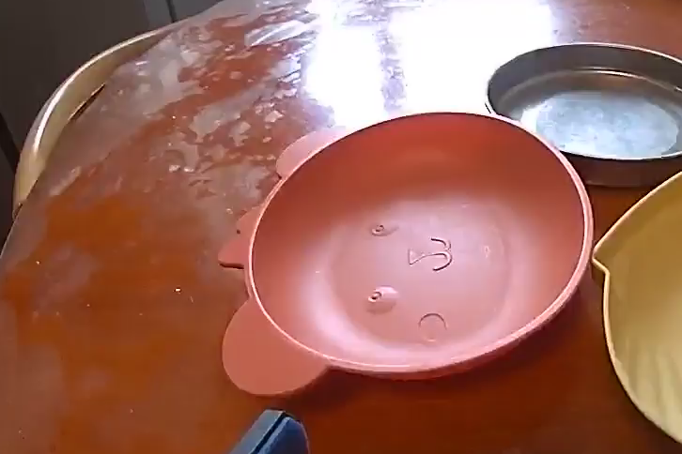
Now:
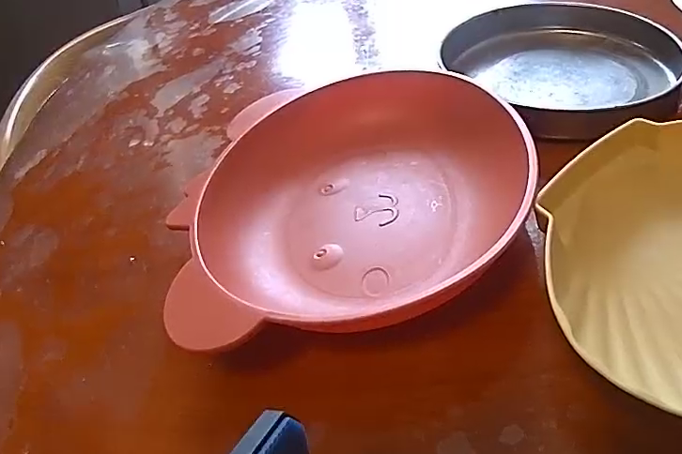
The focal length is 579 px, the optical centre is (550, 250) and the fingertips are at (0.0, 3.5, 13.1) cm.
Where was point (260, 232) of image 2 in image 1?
[313, 271]
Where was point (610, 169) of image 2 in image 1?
[660, 220]
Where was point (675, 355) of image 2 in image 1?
out of view
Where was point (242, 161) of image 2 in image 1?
[293, 198]
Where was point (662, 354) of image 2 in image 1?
out of view
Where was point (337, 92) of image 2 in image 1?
[387, 130]
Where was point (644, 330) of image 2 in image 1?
out of view
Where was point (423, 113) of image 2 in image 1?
[473, 156]
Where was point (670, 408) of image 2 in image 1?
out of view
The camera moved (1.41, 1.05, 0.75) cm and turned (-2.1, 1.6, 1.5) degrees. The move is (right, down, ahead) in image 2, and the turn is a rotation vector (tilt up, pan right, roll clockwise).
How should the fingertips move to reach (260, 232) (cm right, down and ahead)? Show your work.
Same point in image 1: (313, 271)
Lens distortion: too large to triangulate
Depth ~ 21.0 cm
Right of the camera ~ -11.6 cm
Down from the camera ~ -0.8 cm
Offset = (right, down, depth) - fingertips = (-11.6, -0.8, 21.0) - (0.0, 3.5, 13.1) = (-11.6, -4.3, 7.9) cm
Would the fingertips close on that exact spot? no
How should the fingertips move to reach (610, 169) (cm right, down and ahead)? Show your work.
Same point in image 1: (660, 220)
Lens distortion: small
Without the rotation = (660, 220) rotated by (2.1, -1.6, -1.5) degrees = (643, 196)
Disparity in x = 643 - 610 = 33 px
Pixels from centre = 643 - 550 = 93 px
Depth = (focal length * move right - pixels from centre * move ahead) / disparity = (579 * 1.41 - 93 * 0.75) / 33 = (816.39 - 69.75) / 33 = 746.64 / 33 = 22.6 cm
Right of the camera = (x - centre x) * depth / focal length = (610 - 550) * 22.6 / 579 = 2.3 cm
Down from the camera = (y - centre y) * depth / focal length = (169 - 250) * 22.6 / 579 = -3.2 cm
Offset = (right, down, depth) - fingertips = (2.3, -3.2, 22.6) - (0.0, 3.5, 13.1) = (2.3, -6.7, 9.5) cm
Would the fingertips close on that exact spot? no
